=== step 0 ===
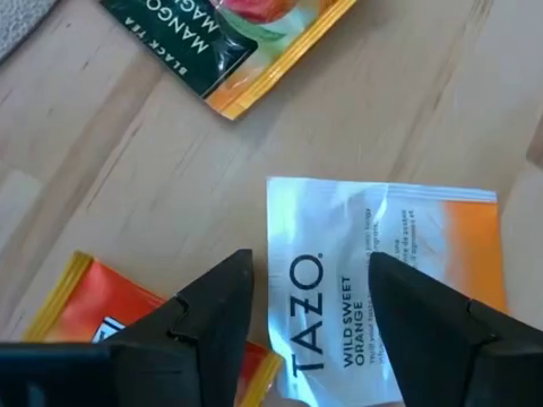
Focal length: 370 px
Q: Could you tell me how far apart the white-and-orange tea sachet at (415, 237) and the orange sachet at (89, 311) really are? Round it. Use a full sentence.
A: The distance of the white-and-orange tea sachet at (415, 237) from the orange sachet at (89, 311) is about 9 cm.
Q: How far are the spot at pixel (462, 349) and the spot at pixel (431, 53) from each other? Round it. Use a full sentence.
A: Measured point to point, the spot at pixel (462, 349) and the spot at pixel (431, 53) are 10 cm apart.
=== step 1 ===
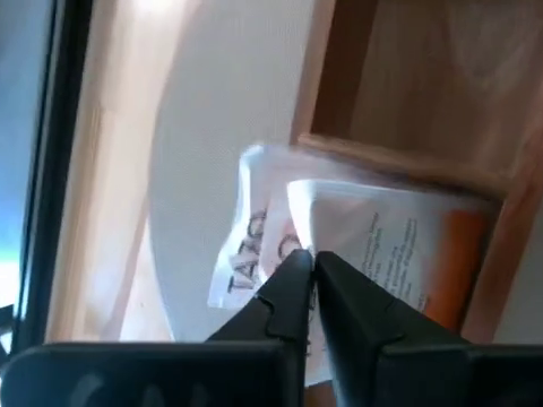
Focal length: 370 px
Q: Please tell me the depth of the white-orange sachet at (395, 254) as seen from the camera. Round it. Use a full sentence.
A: Along the camera's viewing axis, the white-orange sachet at (395, 254) is 11 cm out.
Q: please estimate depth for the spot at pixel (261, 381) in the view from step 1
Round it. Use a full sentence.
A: From the lens, the spot at pixel (261, 381) in the view from step 1 is about 4 cm away.
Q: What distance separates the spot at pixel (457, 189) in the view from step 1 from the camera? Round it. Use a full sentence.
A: From the lens, the spot at pixel (457, 189) in the view from step 1 is about 12 cm away.
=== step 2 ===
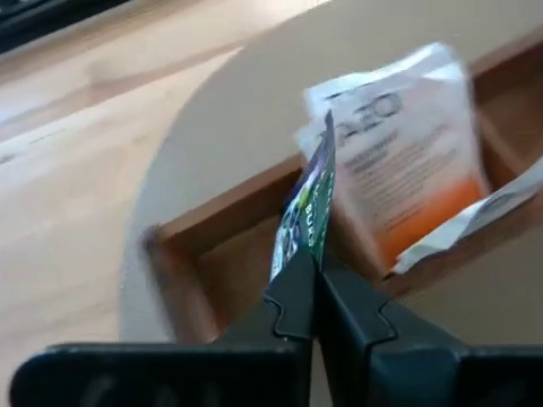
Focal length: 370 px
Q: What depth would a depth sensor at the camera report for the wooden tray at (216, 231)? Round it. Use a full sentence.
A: Seen from the camera, the wooden tray at (216, 231) lies at a depth of 19 cm.
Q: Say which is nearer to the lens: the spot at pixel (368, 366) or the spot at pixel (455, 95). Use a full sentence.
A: Measured from the camera, the closer of the spot at pixel (368, 366) and the spot at pixel (455, 95) is the spot at pixel (368, 366).
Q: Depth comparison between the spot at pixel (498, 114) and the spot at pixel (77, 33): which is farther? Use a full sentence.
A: Comparing how far the spot at pixel (498, 114) and the spot at pixel (77, 33) are from the camera, the farther is the spot at pixel (77, 33).
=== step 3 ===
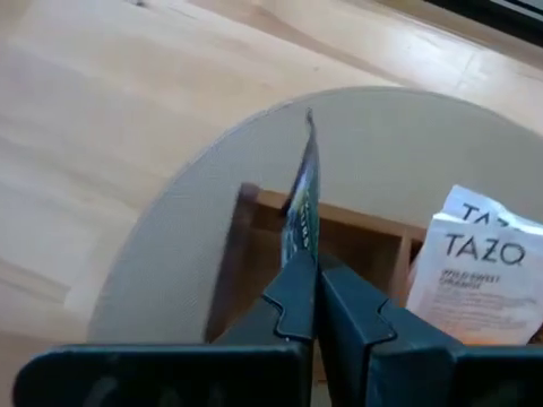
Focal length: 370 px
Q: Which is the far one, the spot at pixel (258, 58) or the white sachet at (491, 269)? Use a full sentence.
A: Comparing the spot at pixel (258, 58) with the white sachet at (491, 269), the object at greater depth is the spot at pixel (258, 58).
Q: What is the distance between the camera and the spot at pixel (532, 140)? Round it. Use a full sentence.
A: The spot at pixel (532, 140) is at a depth of 27 cm.
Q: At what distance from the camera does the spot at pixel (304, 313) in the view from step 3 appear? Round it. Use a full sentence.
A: Along the camera's viewing axis, the spot at pixel (304, 313) in the view from step 3 is 7 cm out.
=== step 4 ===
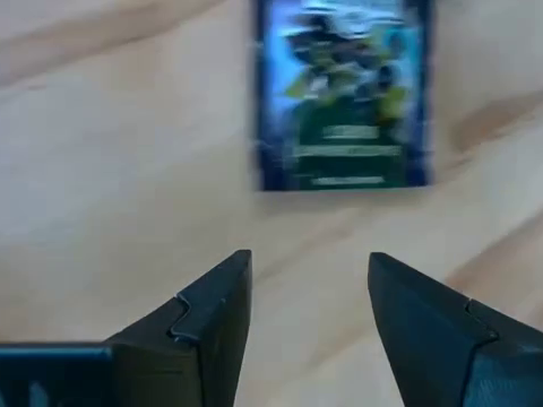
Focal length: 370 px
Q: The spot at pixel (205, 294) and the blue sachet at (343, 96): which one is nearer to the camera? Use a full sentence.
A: Between the spot at pixel (205, 294) and the blue sachet at (343, 96), the one closer to the camera is the spot at pixel (205, 294).
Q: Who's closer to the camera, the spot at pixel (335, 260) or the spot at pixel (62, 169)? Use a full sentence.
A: Of the spot at pixel (335, 260) and the spot at pixel (62, 169), the camera is closer to the spot at pixel (62, 169).
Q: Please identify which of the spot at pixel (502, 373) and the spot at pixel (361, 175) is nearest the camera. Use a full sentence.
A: Of the spot at pixel (502, 373) and the spot at pixel (361, 175), the lower depth value goes to the spot at pixel (502, 373).
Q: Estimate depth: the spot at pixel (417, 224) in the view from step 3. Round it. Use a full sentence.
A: The depth of the spot at pixel (417, 224) in the view from step 3 is 23 cm.
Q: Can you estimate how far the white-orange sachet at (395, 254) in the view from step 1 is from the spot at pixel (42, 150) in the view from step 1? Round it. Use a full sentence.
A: Measured point to point, the spot at pixel (42, 150) in the view from step 1 and the white-orange sachet at (395, 254) in the view from step 1 are 29 cm apart.
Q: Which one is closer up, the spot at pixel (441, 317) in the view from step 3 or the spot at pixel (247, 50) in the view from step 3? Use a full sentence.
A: Of the spot at pixel (441, 317) in the view from step 3 and the spot at pixel (247, 50) in the view from step 3, the one in front from the camera's view is the spot at pixel (441, 317) in the view from step 3.
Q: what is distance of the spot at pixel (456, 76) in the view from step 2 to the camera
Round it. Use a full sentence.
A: The spot at pixel (456, 76) in the view from step 2 sits 15 cm from the camera.
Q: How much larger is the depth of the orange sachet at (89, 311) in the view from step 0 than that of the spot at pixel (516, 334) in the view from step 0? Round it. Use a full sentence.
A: Relative to the camera, the orange sachet at (89, 311) in the view from step 0 is deeper than the spot at pixel (516, 334) in the view from step 0 by 3 cm.
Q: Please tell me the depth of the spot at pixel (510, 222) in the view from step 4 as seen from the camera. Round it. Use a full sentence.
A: The distance between the lens and the spot at pixel (510, 222) in the view from step 4 is 16 cm.
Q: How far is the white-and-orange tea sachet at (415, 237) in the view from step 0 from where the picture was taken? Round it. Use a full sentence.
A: From where the picture was taken, the white-and-orange tea sachet at (415, 237) in the view from step 0 is about 11 cm away.
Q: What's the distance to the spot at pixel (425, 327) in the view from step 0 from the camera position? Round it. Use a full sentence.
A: The camera is separated from the spot at pixel (425, 327) in the view from step 0 by 7 cm.
